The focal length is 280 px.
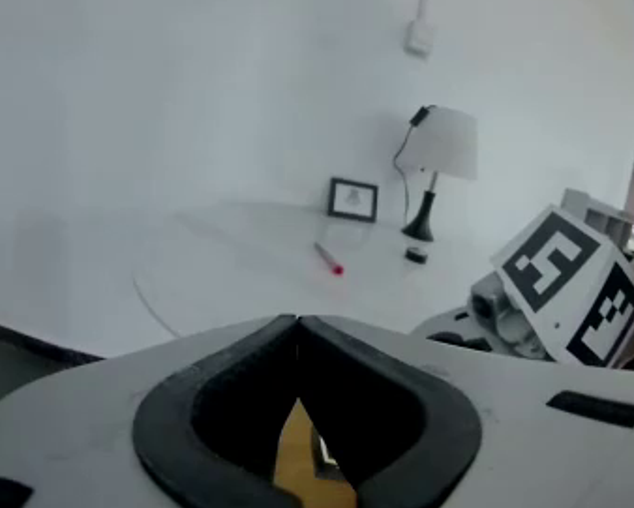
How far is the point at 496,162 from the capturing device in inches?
36.77

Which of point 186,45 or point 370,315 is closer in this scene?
point 370,315

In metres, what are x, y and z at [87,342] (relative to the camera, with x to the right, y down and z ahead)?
(-0.778, 0.353, 0.837)

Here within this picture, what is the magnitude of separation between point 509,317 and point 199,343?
18.5 centimetres

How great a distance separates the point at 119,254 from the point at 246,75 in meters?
0.635

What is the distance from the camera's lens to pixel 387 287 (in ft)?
1.567

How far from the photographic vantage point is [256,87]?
64.2 centimetres

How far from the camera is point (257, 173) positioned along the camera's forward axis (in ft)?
2.431

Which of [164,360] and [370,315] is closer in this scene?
[164,360]

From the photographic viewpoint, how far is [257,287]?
0.386m

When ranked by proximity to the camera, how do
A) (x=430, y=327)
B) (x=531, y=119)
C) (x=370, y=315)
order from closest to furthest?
(x=430, y=327) → (x=370, y=315) → (x=531, y=119)

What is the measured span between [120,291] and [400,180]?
0.939m

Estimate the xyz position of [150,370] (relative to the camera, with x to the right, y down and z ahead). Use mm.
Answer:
(-45, 35, 73)

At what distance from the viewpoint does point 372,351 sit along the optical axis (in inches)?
3.69

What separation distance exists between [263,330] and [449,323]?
0.175 metres

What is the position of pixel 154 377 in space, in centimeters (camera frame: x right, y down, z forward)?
(-4.2, 3.5, 7.0)

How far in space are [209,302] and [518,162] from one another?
3.894 ft

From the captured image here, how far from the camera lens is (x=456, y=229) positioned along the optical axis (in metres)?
0.998

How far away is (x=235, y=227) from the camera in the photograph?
552mm

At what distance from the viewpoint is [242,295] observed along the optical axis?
359mm

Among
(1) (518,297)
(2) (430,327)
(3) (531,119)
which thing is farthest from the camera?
(3) (531,119)

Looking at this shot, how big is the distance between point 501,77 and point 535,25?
13.55 inches

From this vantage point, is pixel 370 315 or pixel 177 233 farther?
pixel 177 233
